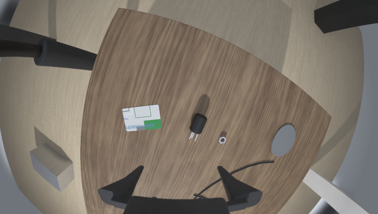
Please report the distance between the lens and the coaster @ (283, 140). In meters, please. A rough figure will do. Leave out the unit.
0.33
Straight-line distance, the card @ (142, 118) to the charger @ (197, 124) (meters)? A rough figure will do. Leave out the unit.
0.12
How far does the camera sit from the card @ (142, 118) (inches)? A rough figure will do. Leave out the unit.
11
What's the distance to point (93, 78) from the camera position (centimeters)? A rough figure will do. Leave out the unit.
26
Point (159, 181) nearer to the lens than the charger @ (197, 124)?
No.
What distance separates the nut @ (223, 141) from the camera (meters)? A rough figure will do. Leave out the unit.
0.31
